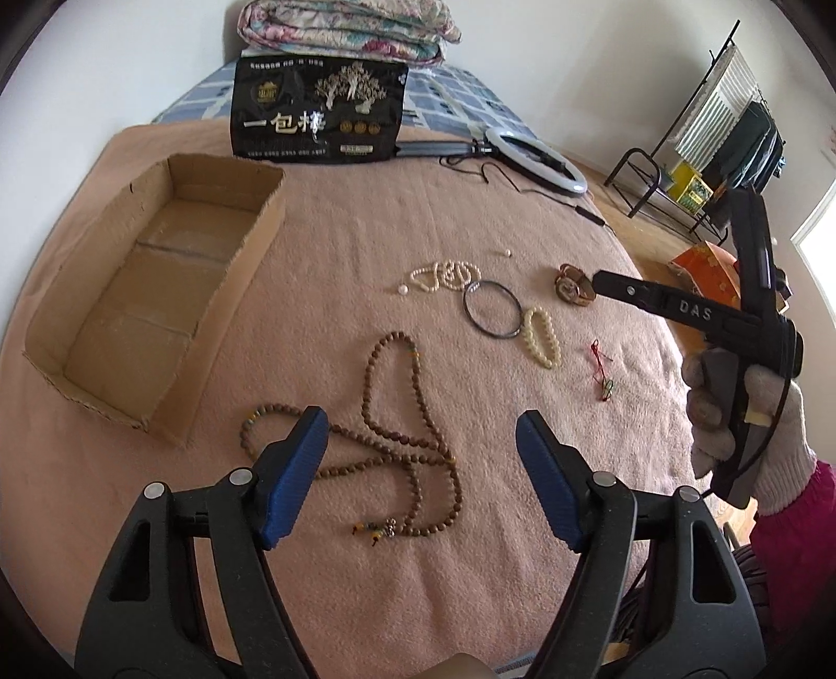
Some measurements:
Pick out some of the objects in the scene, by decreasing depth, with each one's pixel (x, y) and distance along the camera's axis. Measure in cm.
- white ring light: [573, 183], 55.4 cm
- brown wooden bracelet: [572, 285], 36.8 cm
- white pearl necklace: [455, 276], 34.1 cm
- white pearl necklace: [553, 345], 32.8 cm
- black package bag: [289, 108], 32.2 cm
- brown bead necklace: [392, 526], 19.1 cm

